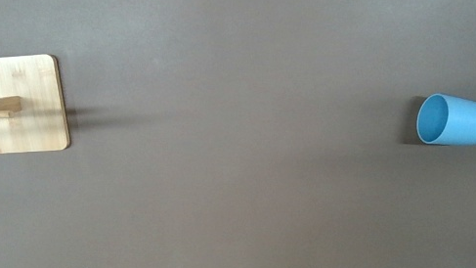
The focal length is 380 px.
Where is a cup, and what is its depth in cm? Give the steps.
Location: (461, 120)
Endpoints: (460, 98), (460, 145)
Apparent size = 145 − 98 = 47 px
Physical size ≈ 7.2 cm
Distance from the camera = focal length × physical size / apparent size = 380 × 7.2 / 47 = 58.2 cm
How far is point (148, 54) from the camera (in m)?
0.620
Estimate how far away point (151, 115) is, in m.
0.644
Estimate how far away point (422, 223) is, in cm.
67.9
